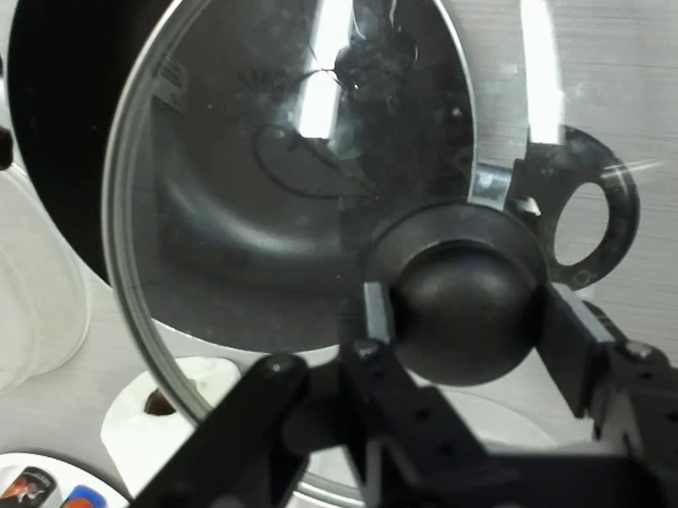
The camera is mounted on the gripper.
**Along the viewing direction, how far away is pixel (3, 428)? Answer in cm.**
61.7 cm

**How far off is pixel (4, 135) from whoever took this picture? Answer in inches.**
12.7 in

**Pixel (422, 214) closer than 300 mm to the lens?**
yes

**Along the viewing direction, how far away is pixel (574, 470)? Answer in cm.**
9.1 cm

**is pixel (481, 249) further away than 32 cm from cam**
no

